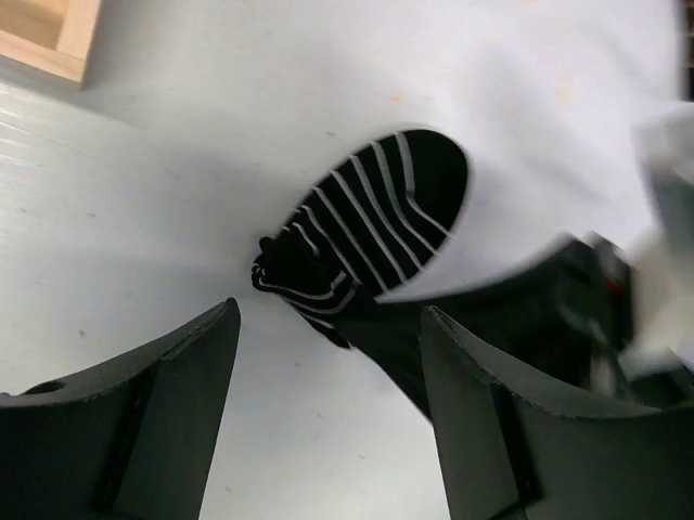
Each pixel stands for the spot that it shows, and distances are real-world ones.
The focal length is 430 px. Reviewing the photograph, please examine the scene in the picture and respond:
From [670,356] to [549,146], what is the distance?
0.19 metres

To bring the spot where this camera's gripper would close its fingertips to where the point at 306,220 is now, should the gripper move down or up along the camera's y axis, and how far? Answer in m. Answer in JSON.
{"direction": "up", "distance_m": 0.039}

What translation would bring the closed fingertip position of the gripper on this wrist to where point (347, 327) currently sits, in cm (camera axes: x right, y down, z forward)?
(0.7, 1.6, 7.4)

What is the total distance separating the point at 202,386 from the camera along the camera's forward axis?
0.11 m

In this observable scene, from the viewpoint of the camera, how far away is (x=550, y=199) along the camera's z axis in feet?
1.04

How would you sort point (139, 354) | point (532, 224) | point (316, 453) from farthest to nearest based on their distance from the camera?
point (532, 224)
point (316, 453)
point (139, 354)

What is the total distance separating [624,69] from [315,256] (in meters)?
0.29

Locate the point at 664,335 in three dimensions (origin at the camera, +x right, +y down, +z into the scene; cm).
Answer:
(10.7, 2.4, 14.1)

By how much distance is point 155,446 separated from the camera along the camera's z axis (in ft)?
0.28

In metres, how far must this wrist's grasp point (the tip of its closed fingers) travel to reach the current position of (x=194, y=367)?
0.05

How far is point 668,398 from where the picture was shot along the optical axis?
15.7 centimetres

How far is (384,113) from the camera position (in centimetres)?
22.2

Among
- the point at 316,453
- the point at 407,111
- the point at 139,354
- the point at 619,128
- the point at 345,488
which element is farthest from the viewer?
the point at 619,128

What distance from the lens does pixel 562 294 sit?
14.8 centimetres

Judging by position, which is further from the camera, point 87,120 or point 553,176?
point 553,176

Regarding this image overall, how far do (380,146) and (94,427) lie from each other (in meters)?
0.19

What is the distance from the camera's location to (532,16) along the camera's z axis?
25.5cm

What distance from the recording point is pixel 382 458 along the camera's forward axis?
305 mm

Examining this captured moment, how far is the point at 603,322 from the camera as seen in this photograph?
145 millimetres

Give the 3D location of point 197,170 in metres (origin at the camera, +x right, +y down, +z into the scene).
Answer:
(-0.064, -0.040, 0.183)

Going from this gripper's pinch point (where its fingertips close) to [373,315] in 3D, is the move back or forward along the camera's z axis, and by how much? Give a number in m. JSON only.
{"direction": "forward", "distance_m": 0.066}

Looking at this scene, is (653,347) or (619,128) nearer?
(653,347)

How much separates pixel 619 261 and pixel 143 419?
6.97 inches

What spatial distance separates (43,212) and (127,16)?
79 millimetres

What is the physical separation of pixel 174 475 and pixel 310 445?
0.603 feet

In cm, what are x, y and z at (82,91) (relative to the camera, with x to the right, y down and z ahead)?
(-9.6, -6.3, 15.4)

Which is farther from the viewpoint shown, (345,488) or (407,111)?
(345,488)
